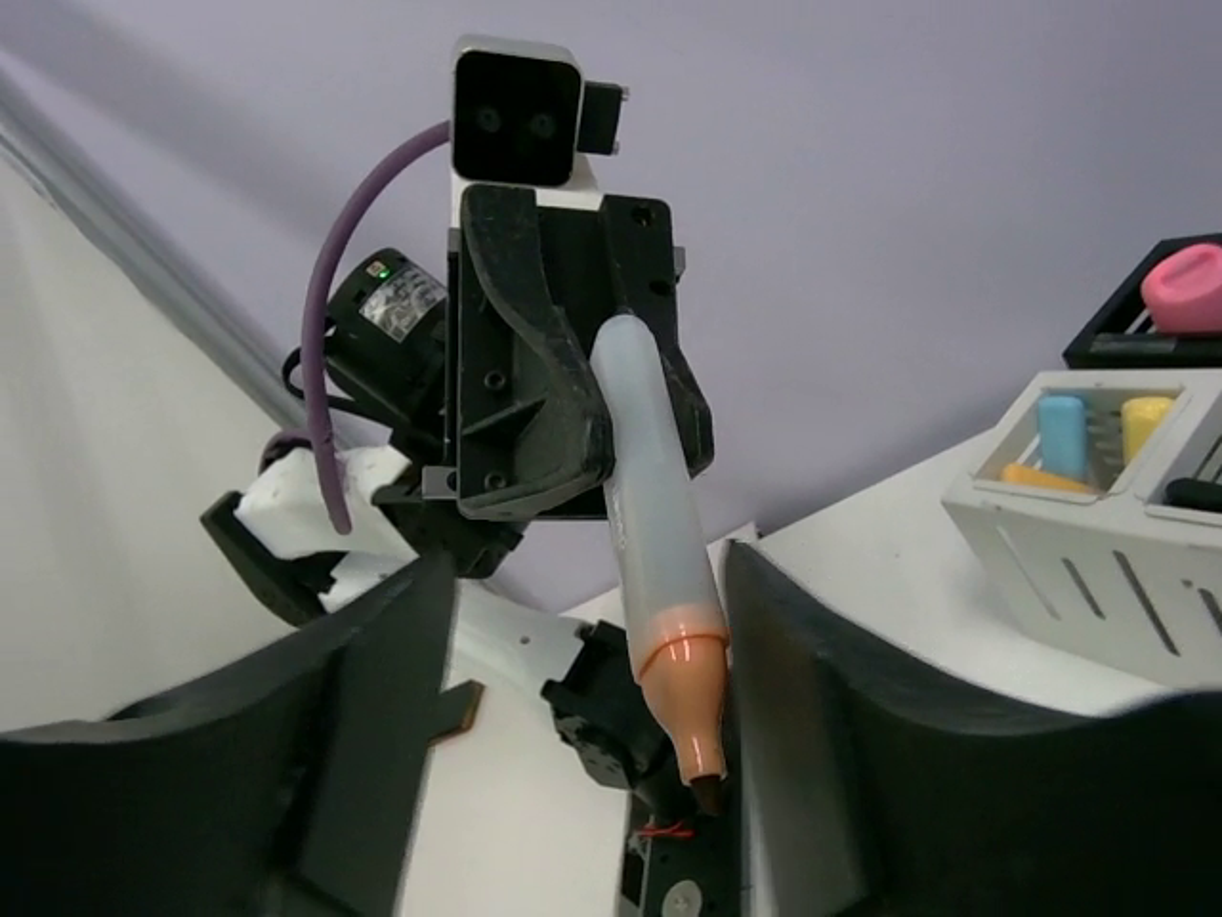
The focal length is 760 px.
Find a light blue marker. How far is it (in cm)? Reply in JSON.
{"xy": [1062, 411], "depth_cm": 40.5}
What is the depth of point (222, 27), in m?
0.585
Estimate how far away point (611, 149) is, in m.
0.261
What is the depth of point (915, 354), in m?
0.629
